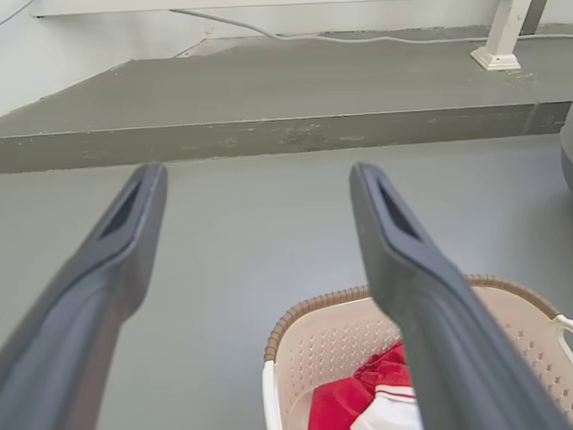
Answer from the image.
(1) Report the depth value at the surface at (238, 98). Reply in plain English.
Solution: About 33 inches.
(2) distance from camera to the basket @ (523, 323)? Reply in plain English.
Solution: Looks like 20 inches.
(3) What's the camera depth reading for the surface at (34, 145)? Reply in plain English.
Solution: 29 inches.
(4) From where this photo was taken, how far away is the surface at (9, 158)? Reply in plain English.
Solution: Estimated at 30 inches.
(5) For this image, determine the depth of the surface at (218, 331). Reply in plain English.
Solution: About 24 inches.
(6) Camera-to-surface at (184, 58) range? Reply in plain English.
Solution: The surface at (184, 58) sits about 37 inches away.
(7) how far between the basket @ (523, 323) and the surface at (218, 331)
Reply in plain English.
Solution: I get 13 inches.
